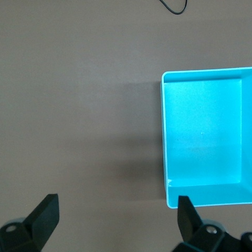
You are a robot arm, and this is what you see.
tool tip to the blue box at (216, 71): 15.7 in
